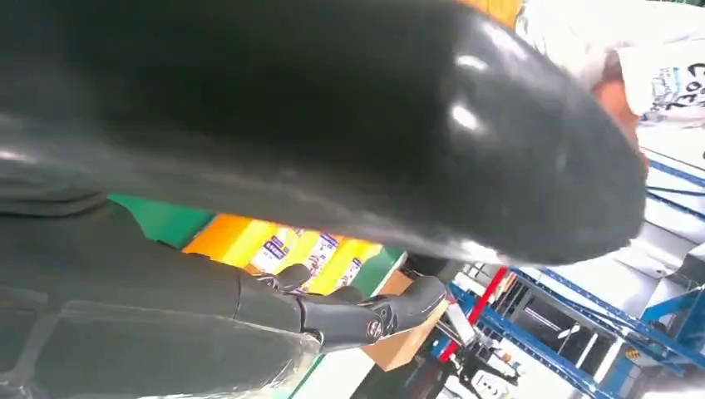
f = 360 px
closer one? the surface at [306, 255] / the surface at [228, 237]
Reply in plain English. That's the surface at [228, 237].
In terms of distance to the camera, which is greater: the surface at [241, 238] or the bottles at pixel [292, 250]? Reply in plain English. I think the bottles at pixel [292, 250].
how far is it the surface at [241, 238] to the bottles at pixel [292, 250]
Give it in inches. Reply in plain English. Somewhere around 3.3 in.
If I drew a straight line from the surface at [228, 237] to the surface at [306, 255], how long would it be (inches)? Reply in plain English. ~4.7 in
